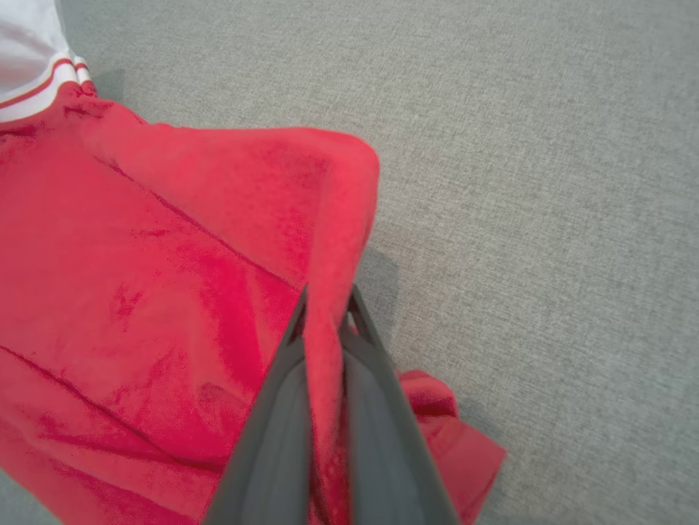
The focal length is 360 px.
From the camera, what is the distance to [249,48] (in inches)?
9.28

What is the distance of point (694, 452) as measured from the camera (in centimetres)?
13.5

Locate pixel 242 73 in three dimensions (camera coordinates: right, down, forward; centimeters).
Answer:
(-7.0, -12.4, 22.7)

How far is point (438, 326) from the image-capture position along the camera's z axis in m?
0.158

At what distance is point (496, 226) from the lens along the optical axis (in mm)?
169

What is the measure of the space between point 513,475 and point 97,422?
0.594 feet

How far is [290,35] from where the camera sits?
0.235 m

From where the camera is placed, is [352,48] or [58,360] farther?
[352,48]

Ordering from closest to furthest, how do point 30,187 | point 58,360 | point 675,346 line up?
1. point 675,346
2. point 58,360
3. point 30,187

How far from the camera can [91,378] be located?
0.169 meters

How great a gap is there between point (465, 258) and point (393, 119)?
8.6 cm

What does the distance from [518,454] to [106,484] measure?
0.556 feet

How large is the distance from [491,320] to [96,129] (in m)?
0.249

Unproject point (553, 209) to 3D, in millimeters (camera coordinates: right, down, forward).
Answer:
(90, -24, 169)

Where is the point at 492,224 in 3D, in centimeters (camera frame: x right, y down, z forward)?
(6.4, -1.7, 17.0)

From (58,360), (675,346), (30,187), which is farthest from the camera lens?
(30,187)

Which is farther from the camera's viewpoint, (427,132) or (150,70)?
(150,70)

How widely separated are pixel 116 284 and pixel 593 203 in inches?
9.39

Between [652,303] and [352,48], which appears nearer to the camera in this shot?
[652,303]

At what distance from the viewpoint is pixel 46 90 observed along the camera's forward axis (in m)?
0.205

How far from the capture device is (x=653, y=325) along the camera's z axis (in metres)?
0.149

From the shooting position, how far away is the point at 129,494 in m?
0.139

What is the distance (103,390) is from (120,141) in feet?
0.451
